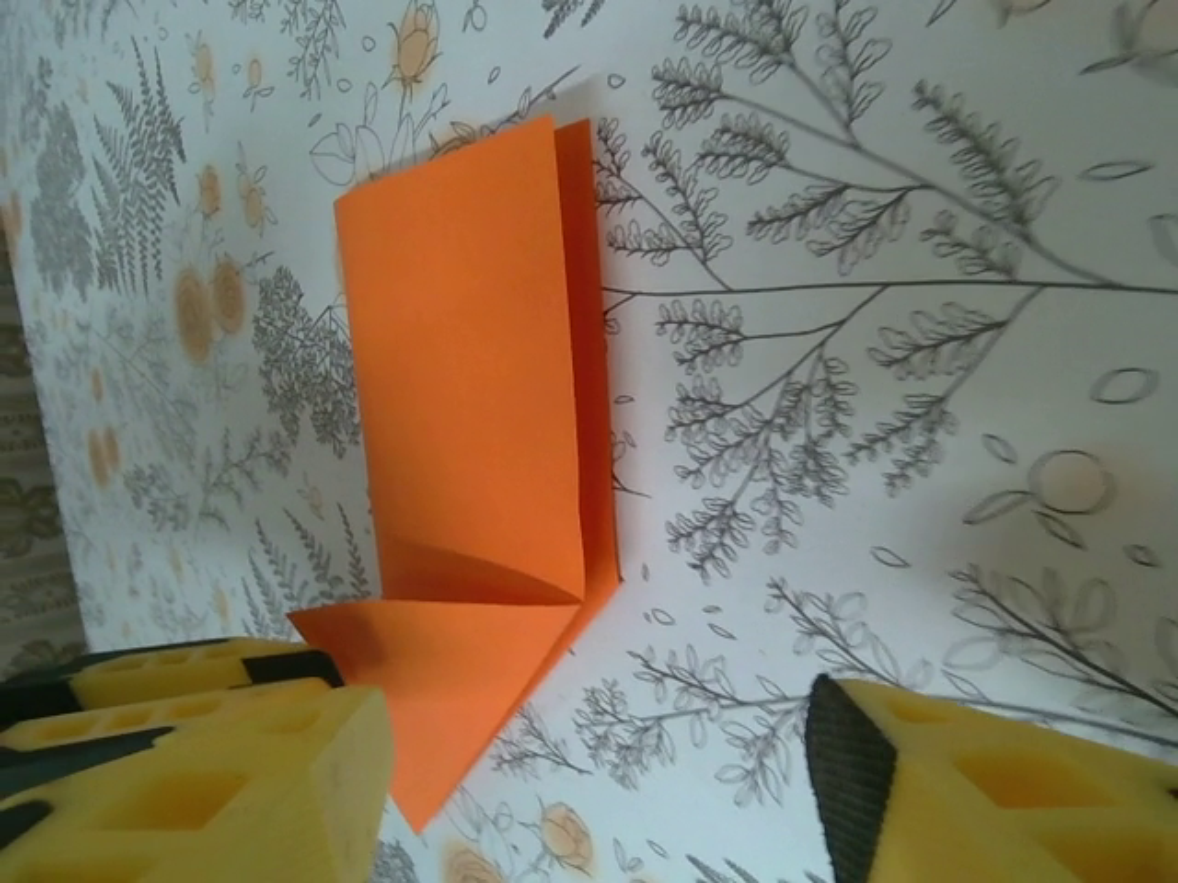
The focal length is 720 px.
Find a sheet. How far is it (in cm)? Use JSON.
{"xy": [470, 368], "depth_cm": 16.7}
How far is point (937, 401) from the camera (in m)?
0.10
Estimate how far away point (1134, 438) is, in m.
0.09
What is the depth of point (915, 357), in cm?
10.5
